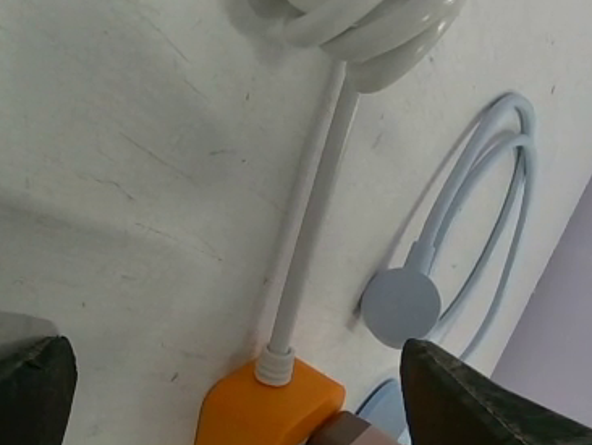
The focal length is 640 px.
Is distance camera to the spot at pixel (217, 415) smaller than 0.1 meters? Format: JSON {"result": false}
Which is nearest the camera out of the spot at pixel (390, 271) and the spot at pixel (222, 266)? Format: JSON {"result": "spot at pixel (222, 266)"}
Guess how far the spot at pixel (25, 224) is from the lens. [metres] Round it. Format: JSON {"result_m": 0.13}
